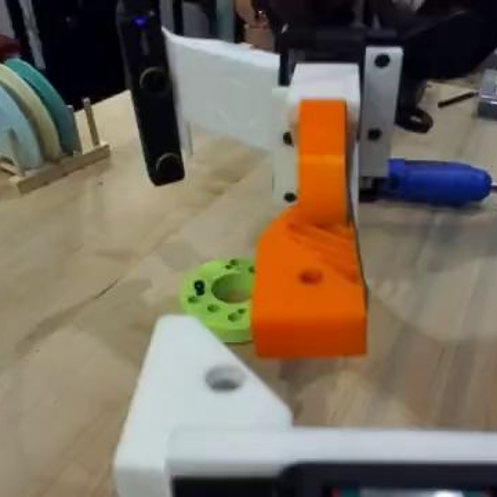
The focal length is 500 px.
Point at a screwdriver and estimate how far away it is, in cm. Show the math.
Position in the image: (427, 181)
Edges: (444, 204), (446, 161)
Apparent span = √((446 − 444)² + (204 − 161)²) = 43 px
True span ≈ 4.7 cm
Depth = focal length × true span / apparent span = 500 × 4.7 / 43 = 54.7 cm
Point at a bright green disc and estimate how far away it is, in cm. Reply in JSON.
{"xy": [218, 283], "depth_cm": 42.0}
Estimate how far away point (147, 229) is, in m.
0.51
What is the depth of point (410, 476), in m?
0.10
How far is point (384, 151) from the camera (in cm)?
27.7
